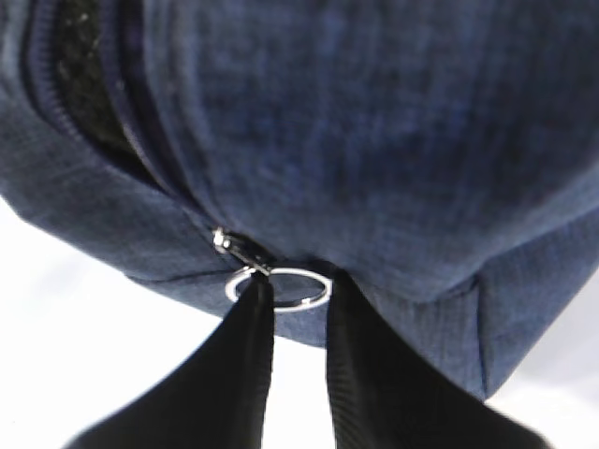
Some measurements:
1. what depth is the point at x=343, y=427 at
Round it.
9 centimeters
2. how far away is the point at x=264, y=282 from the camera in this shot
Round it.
11 centimeters
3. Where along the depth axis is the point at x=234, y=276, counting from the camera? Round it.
12 centimeters
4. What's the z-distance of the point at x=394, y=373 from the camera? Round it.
7 centimeters
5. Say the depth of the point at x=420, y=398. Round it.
7 centimeters
